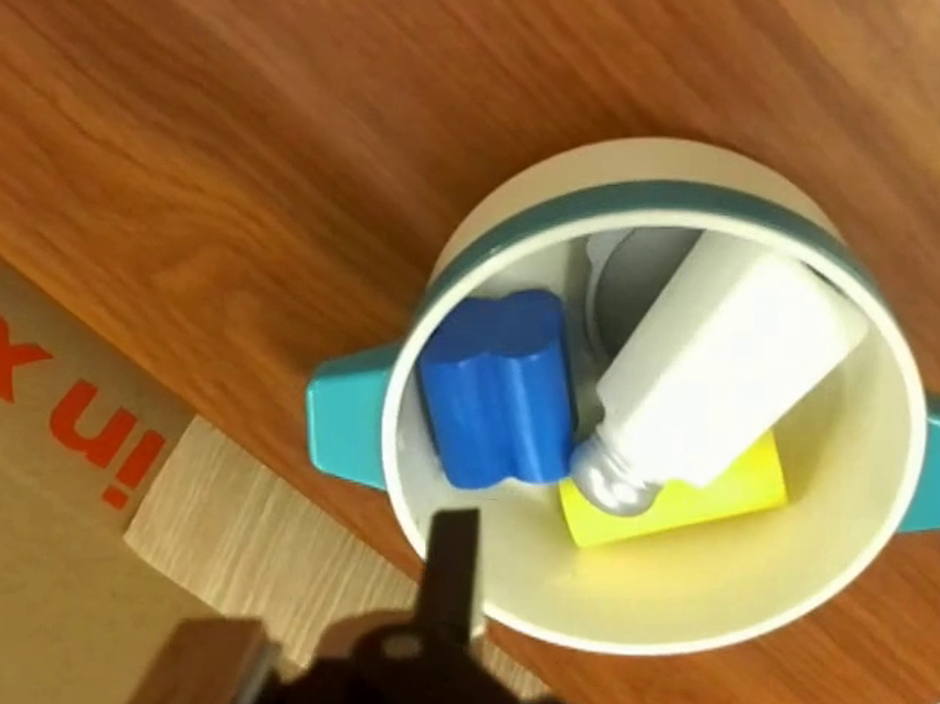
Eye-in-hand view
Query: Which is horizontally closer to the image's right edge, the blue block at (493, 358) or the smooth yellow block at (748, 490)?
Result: the smooth yellow block
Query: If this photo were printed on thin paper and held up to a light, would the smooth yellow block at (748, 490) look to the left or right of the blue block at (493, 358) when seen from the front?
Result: right
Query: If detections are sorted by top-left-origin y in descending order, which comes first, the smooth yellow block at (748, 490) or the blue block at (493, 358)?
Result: the smooth yellow block
